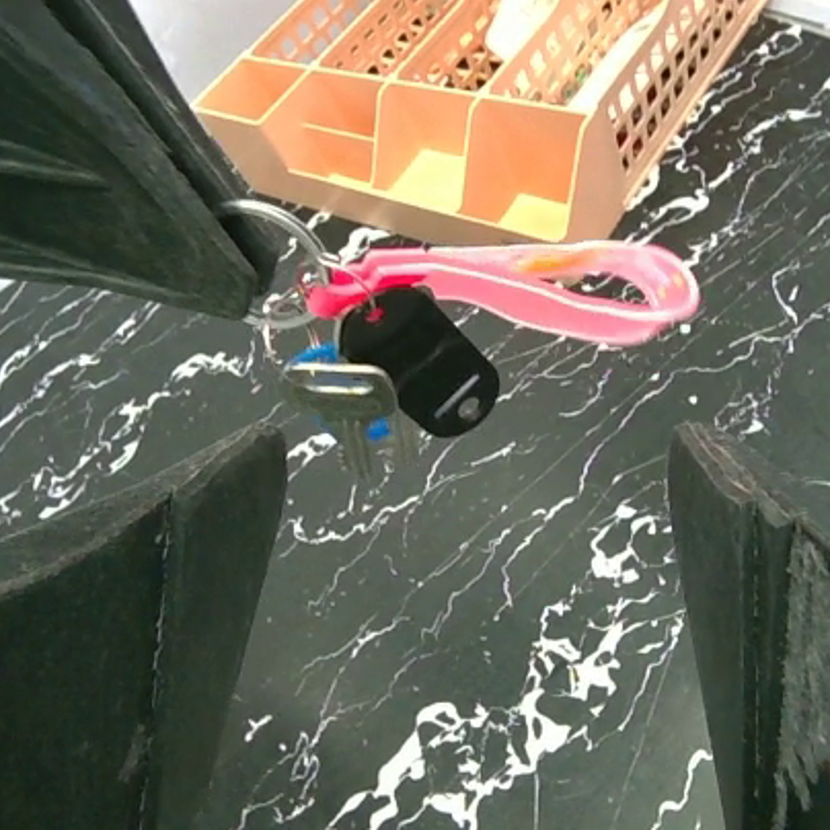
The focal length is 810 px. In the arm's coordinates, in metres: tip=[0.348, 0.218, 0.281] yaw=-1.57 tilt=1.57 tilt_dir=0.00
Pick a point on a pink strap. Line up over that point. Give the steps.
Pink strap: at (502, 280)
Where the gripper would land: (671, 755)
Gap right in the image ~ 0.003 m
Gap up in the image ~ 0.044 m
Image right, in the arm's axes = (cos(yaw), sin(yaw)) = (cos(-1.57), sin(-1.57)) = (0.001, -1.000)
Image up, in the arm's axes = (-sin(yaw), cos(yaw)) = (1.000, 0.001)
Move = gap right * image right + gap up * image up = 0.003 * (0.001, -1.000) + 0.044 * (1.000, 0.001) = (0.044, -0.003) m
Target = tip + move = (0.348, 0.218) + (0.044, -0.003) = (0.392, 0.215) m
Length of the move = sqrt(0.044**2 + (-0.003)**2) = 0.044 m
Lined up before moving (within 0.02 m)? 0.044 >= 0.02, so no
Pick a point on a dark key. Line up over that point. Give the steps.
Dark key: at (446, 383)
Where the gripper would land: (671, 755)
Gap right in the image ~ -0.012 m
Gap up in the image ~ 0.024 m
Image right, in the arm's axes = (cos(yaw), sin(yaw)) = (cos(-1.57), sin(-1.57)) = (0.001, -1.000)
Image up, in the arm's axes = (-sin(yaw), cos(yaw)) = (1.000, 0.001)
Move = gap right * image right + gap up * image up = -0.012 * (0.001, -1.000) + 0.024 * (1.000, 0.001) = (0.024, 0.012) m
Target = tip + move = (0.348, 0.218) + (0.024, 0.012) = (0.372, 0.230) m
Length of the move = sqrt(0.024**2 + 0.012**2) = 0.027 m
Lined up before moving (within 0.02 m)? 0.027 >= 0.02, so no
